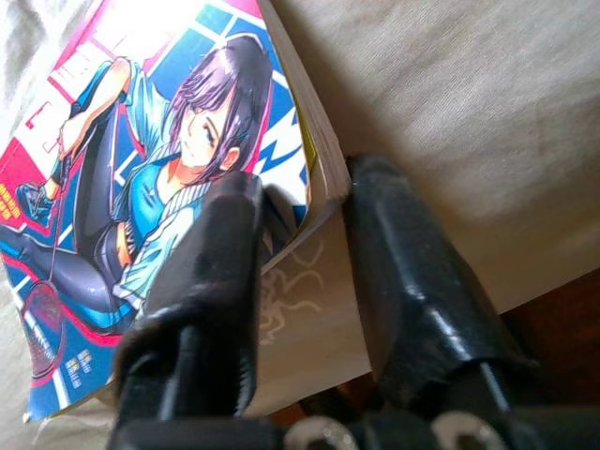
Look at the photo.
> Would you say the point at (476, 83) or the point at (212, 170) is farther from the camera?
I think the point at (212, 170).
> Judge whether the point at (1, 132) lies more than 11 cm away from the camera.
Yes
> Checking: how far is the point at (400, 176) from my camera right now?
Roughly 8.7 cm from the viewpoint.
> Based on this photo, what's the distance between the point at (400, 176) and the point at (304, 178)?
My estimate is 2.4 cm.
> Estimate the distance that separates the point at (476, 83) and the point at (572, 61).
Estimated: 1.9 cm.
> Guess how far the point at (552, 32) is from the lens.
Close to 8.2 cm.
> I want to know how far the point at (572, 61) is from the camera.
The depth is 8.2 cm.
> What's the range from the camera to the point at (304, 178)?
Around 9.4 cm.
